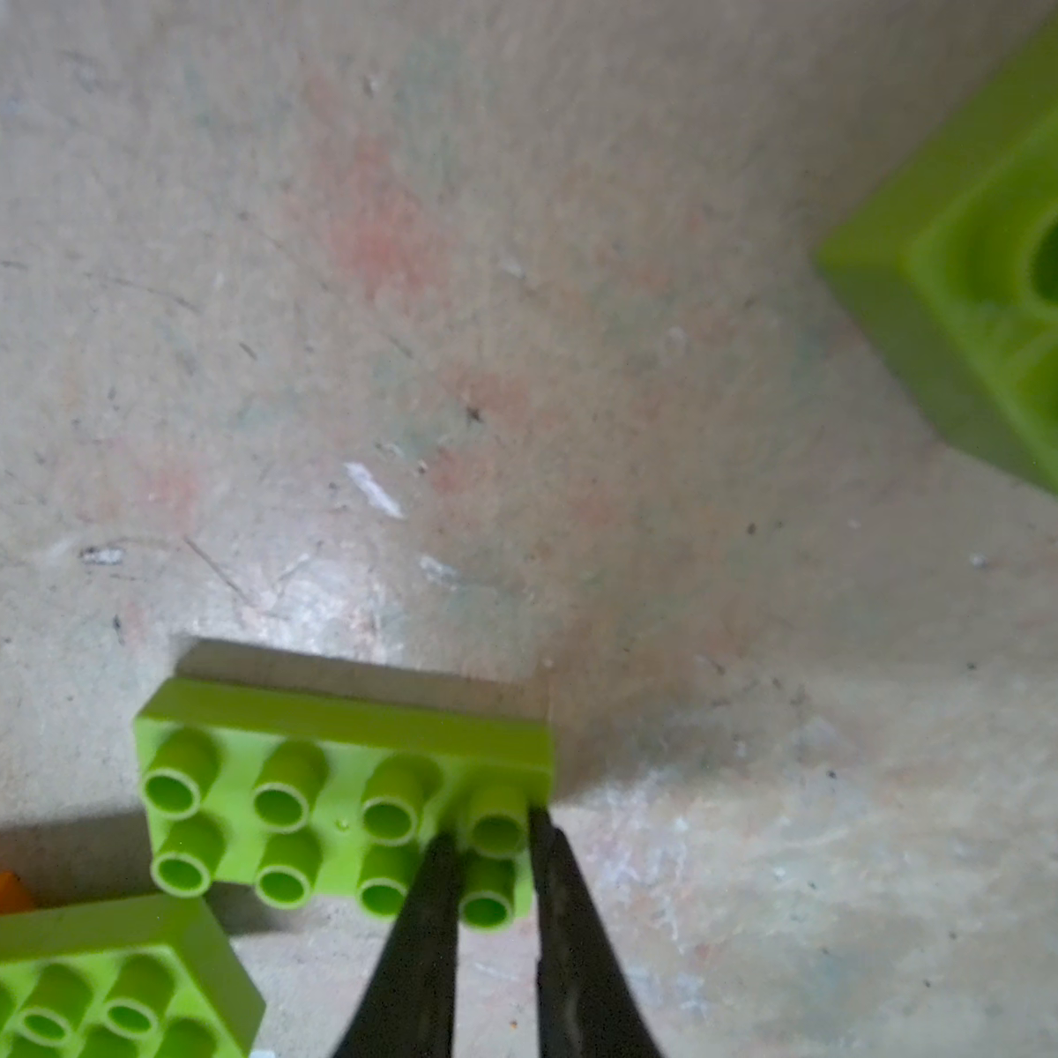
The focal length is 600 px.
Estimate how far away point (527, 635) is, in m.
0.091
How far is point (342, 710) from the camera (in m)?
0.094
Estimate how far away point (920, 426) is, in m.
0.076
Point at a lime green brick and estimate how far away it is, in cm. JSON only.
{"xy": [297, 791], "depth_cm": 8.6}
